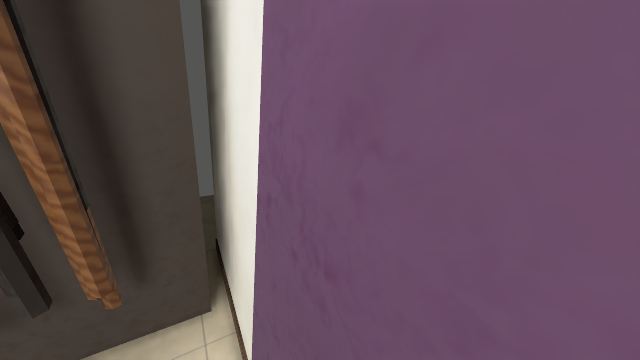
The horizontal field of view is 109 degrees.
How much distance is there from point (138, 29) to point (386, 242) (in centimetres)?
79.8

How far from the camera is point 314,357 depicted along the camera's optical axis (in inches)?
14.14

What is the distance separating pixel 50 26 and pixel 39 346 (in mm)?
1124

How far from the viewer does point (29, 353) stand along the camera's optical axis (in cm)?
86.6

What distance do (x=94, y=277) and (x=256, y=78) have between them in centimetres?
70.9

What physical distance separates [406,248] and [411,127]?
91 mm

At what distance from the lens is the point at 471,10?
0.123m

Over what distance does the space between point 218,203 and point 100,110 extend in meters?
0.694

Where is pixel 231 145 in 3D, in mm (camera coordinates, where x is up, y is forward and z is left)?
(112, 754, 287)

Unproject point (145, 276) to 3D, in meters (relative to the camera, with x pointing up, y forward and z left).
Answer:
(-0.395, 0.951, 0.715)

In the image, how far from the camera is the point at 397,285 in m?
0.192

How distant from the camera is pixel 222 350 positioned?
3.591 ft

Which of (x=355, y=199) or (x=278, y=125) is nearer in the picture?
(x=355, y=199)

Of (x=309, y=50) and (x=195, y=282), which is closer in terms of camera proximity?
(x=309, y=50)

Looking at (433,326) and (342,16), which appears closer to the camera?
(433,326)

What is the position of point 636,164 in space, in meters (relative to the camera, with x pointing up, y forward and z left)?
(0.006, 0.084, -0.115)

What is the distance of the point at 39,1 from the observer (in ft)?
1.660

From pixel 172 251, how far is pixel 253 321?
46.9cm

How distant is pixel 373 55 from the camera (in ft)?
0.607

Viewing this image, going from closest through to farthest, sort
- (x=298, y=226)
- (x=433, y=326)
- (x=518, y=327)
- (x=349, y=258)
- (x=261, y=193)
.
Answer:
(x=518, y=327) → (x=433, y=326) → (x=349, y=258) → (x=298, y=226) → (x=261, y=193)

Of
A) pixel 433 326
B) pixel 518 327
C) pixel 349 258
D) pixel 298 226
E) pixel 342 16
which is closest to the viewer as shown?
pixel 518 327

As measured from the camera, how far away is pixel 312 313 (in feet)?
1.136

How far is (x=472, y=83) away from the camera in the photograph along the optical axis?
12.7 cm
